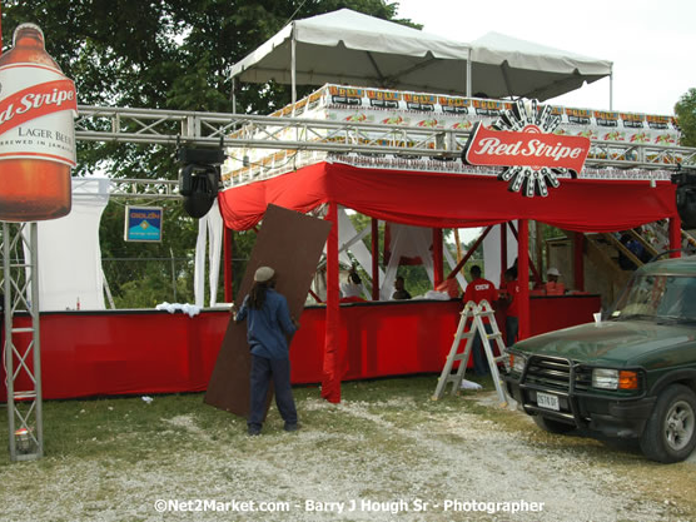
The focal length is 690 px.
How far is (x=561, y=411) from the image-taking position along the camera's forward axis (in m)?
6.54

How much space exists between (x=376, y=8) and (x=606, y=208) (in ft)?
39.3

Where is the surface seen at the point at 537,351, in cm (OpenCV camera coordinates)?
(191, 91, 694)

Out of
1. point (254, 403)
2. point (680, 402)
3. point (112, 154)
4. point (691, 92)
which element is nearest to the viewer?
point (680, 402)

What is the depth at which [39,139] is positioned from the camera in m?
6.49

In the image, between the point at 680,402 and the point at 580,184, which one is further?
the point at 580,184

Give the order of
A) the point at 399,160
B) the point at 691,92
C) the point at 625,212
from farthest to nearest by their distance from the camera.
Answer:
the point at 691,92 → the point at 625,212 → the point at 399,160

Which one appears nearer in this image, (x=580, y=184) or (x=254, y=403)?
(x=254, y=403)

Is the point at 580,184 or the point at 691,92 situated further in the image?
the point at 691,92

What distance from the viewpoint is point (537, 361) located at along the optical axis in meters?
6.90

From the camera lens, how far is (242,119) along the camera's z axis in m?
9.25

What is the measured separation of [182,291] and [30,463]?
606 inches

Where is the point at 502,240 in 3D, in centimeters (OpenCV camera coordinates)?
(338, -44, 1507)

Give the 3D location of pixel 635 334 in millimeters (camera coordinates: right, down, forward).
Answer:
(2804, 721, 6719)

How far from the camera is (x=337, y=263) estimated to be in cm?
935

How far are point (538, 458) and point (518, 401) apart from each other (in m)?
0.65

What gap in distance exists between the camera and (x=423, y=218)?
9.98m

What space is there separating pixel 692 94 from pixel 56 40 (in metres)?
25.3

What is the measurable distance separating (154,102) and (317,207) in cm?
1280

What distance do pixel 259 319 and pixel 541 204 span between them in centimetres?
539

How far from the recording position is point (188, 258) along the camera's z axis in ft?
69.0

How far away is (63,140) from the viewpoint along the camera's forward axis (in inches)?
263

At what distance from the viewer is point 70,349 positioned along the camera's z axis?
9371mm
